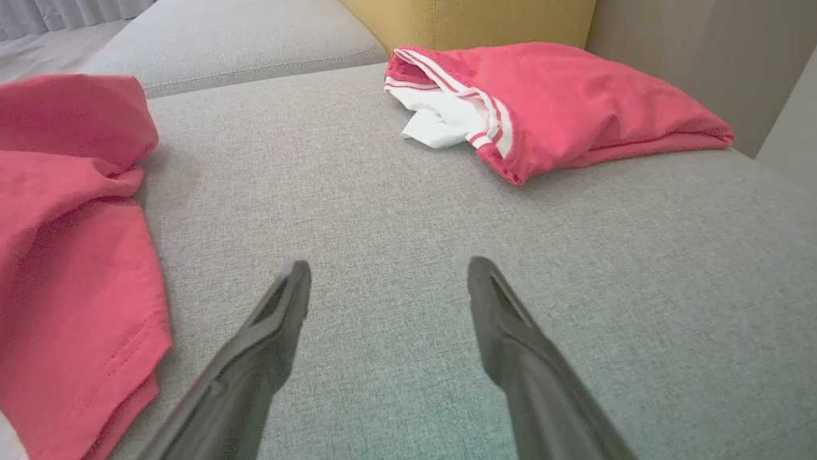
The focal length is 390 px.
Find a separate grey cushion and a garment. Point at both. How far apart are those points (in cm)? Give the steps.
Separate grey cushion: at (246, 23), depth ≈ 71.3 cm
Garment: at (553, 108), depth ≈ 25.7 cm
Gap in the image plane ≈ 47.9 cm
Depth gap = 71.3 - 25.7 = 45.6 cm
Total distance = √(gap in the image plane² + depth gap²) = √(47.9² + 45.6²) = 66.1 cm
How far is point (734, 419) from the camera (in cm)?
15.3
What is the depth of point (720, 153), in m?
0.278
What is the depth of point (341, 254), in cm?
20.5
